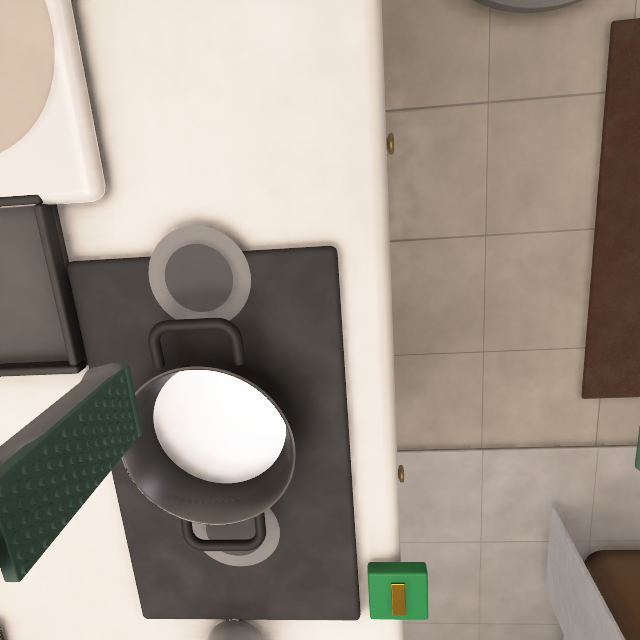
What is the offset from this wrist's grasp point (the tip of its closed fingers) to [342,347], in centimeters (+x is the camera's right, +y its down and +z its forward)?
(0.1, 0.1, 29.7)

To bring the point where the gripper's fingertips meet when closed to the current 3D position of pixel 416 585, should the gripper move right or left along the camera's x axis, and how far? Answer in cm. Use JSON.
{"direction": "right", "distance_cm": 7.7}

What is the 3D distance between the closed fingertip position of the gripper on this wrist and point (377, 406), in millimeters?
329

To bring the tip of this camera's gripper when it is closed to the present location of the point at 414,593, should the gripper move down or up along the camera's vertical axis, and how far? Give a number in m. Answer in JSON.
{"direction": "down", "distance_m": 0.252}

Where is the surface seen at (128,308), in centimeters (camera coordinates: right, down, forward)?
(-17.1, -1.0, 47.2)

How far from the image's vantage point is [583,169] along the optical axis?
1.219m

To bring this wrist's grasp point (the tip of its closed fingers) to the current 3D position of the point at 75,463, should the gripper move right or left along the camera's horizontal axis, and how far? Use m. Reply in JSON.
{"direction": "left", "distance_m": 0.086}

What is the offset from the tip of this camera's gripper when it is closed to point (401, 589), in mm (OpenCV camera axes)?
(62, 246, 357)

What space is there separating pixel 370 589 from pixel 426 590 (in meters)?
0.056

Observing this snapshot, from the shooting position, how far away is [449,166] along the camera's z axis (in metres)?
1.240

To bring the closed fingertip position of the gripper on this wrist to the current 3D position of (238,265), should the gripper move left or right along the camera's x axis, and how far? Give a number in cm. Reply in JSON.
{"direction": "left", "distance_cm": 8.9}

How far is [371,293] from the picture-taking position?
463 millimetres

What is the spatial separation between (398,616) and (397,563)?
5.6 cm

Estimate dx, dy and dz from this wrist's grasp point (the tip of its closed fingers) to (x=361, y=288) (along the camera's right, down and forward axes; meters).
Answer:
(0.017, -0.051, 0.289)

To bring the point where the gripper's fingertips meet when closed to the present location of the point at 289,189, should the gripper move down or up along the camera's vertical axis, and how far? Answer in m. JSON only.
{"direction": "up", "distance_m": 0.132}

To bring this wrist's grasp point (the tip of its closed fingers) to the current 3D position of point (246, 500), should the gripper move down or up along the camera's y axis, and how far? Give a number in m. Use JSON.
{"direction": "down", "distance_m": 0.143}

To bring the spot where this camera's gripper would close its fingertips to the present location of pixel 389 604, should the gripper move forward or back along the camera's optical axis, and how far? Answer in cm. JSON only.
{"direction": "forward", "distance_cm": 36.8}

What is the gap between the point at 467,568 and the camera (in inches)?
61.33

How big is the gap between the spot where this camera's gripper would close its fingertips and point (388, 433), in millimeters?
345

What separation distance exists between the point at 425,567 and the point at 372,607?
0.070 m
